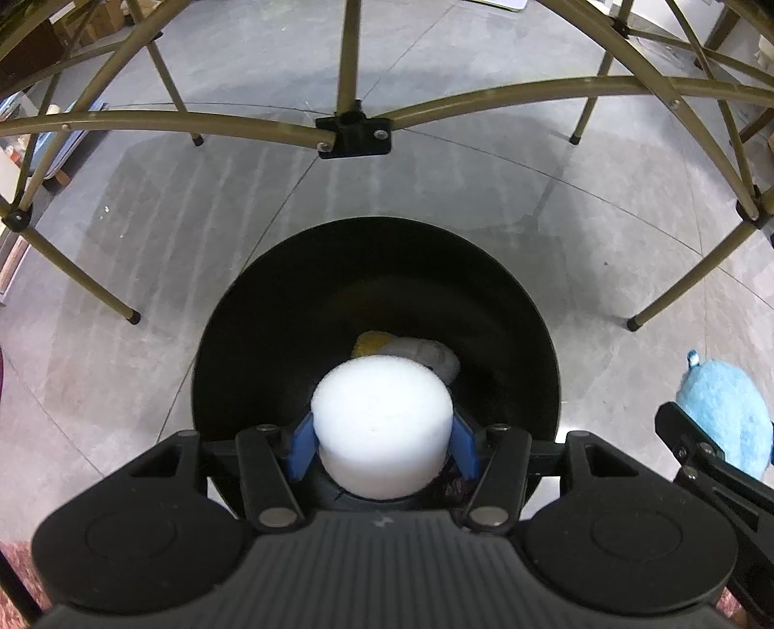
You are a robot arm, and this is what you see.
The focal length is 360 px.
Imagine the robot picked up the white foam cylinder and placed it at the round black bin near (290, 309). Would it have moved the object closer to the camera or farther from the camera?
(1) closer
(2) farther
(2)
Looking at this image, is the white foam cylinder too wide for a gripper whose fingers open to 10 centimetres?
(1) No
(2) Yes
(1)
Vertically in the frame, which direction is the white foam cylinder from the round black bin near (290, 309): down or up?
(1) up
(2) down
(2)
